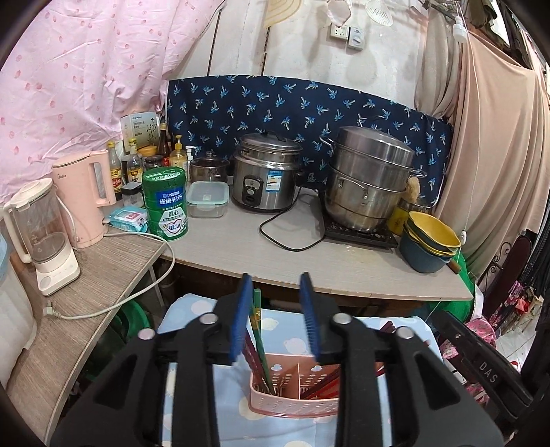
**Taking 30 inches as the threshold, is point (104,233) beyond it from the camera?**
Nope.

**What's the straight distance from point (138,206) over to point (180,186), in inches?**
It's about 10.7 inches.

**So how far away from us is point (138,206) in this picture, in inches?**
Roughly 25.3 inches from the viewpoint.

**Camera-wise, point (416,262) or point (279,215), which is closer?**
Going with point (416,262).

**camera to point (382,68) distance pls
(Unit: inches)**
It's roughly 29.8 inches from the lens.

**Checking: how far is point (235,225) from my camera right now, in inches?**
Approximately 27.0 inches.

**camera to point (180,186) distance pls
(Unit: inches)**
That's 20.5 inches.

